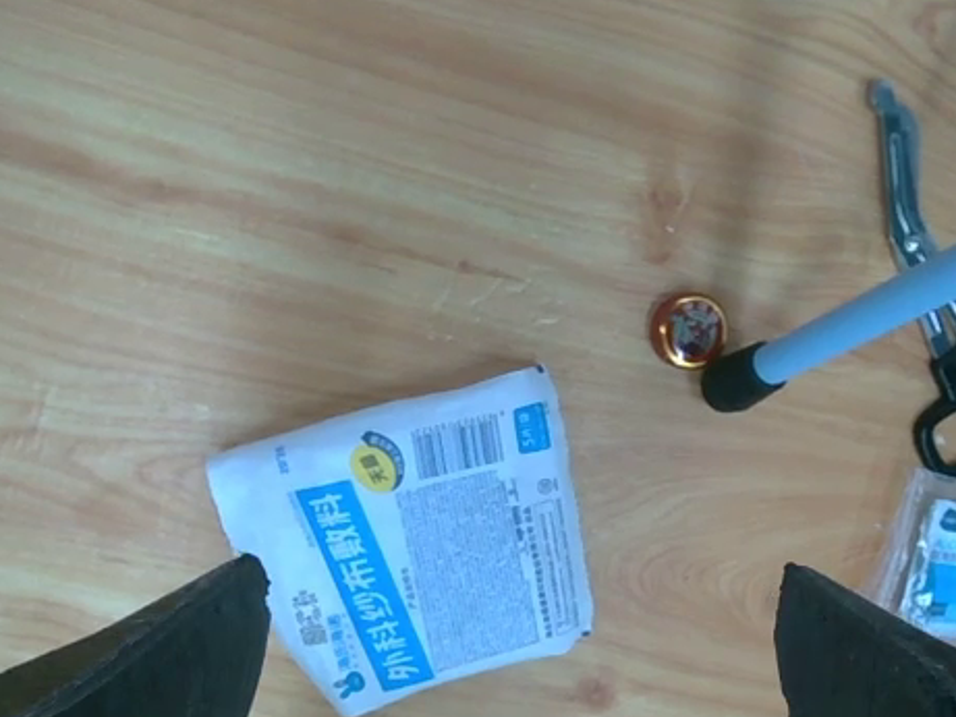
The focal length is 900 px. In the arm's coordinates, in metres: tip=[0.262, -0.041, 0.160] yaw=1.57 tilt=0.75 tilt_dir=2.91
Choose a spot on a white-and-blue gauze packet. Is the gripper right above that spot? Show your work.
White-and-blue gauze packet: pixel (409, 531)
Going straight down, the gripper lands at: (424, 457)
Gap right in the image ~ -0.005 m
Gap up in the image ~ -0.023 m
Image right, in the arm's axes = (cos(yaw), sin(yaw)) = (cos(1.57), sin(1.57)) = (0.001, 1.000)
Image up, in the arm's axes = (-sin(yaw), cos(yaw)) = (-1.000, 0.001)
Move = gap right * image right + gap up * image up = -0.005 * (0.001, 1.000) + (-0.023) * (-1.000, 0.001) = (0.023, -0.005) m
Goal = tip + move = (0.262, -0.041) + (0.023, -0.005) = (0.285, -0.046) m
Distance to move = sqrt(0.023**2 + (-0.005)**2) = 0.024 m
Lined up (within 0.02 m)? 0.024 >= 0.02, so no
